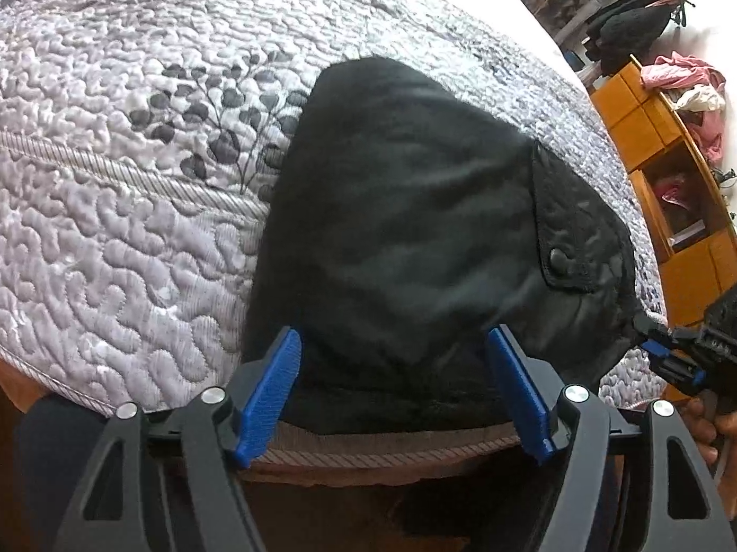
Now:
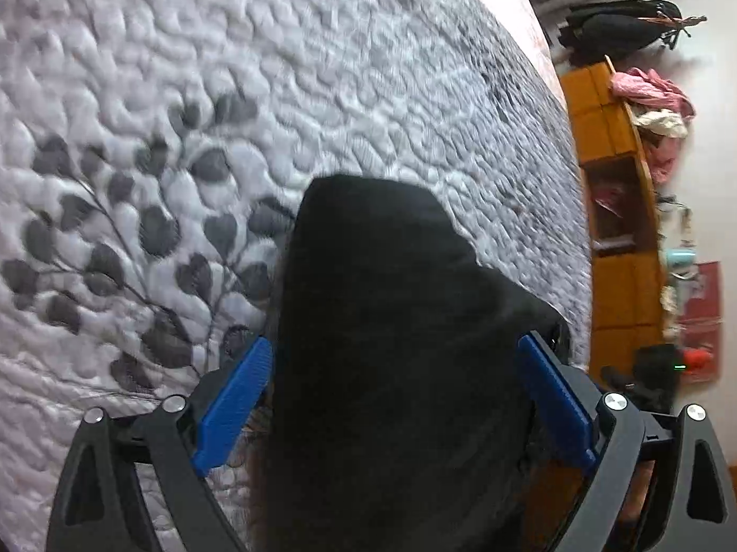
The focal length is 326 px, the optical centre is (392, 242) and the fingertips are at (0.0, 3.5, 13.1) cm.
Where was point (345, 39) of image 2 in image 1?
[347, 30]
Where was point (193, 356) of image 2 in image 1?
[239, 158]
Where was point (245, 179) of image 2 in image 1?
[285, 82]
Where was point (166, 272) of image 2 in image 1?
[233, 113]
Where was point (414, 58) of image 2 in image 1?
[403, 40]
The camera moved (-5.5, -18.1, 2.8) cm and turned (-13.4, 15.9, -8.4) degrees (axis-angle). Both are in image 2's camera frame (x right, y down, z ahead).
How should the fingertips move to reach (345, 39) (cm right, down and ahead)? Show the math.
In image 1: (347, 30)
Lens distortion: too large to triangulate
Depth ≈ 21.4 cm
Right of the camera ≈ -3.6 cm
Down from the camera ≈ -15.6 cm
Offset = (right, down, depth) − fingertips = (-3.6, -15.6, 21.4) − (0.0, 3.5, 13.1) = (-3.6, -19.1, 8.3) cm
Between the fingers? no
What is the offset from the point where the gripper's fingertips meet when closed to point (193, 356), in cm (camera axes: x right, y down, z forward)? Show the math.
In image 1: (239, 158)
Lens distortion: too large to triangulate
Depth ≈ 12.7 cm
Right of the camera ≈ -9.5 cm
Down from the camera ≈ 5.5 cm
Offset = (right, down, depth) − fingertips = (-9.5, 5.5, 12.7) − (0.0, 3.5, 13.1) = (-9.5, 2.0, -0.4) cm
Between the fingers? no
